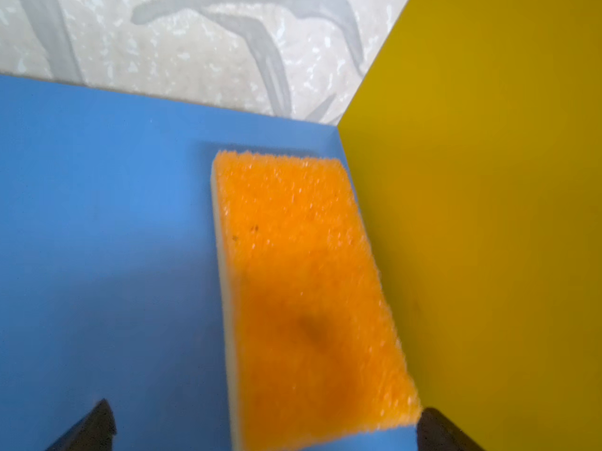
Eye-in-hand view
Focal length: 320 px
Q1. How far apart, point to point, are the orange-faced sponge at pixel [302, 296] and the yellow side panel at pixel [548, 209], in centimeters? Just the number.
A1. 8.0

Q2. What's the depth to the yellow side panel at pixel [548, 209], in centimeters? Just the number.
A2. 9.1

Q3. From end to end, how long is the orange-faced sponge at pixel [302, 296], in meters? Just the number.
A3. 0.114

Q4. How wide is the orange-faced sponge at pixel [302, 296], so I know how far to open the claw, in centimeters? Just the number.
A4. 6.7

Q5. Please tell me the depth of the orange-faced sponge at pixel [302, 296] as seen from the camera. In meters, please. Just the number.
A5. 0.125

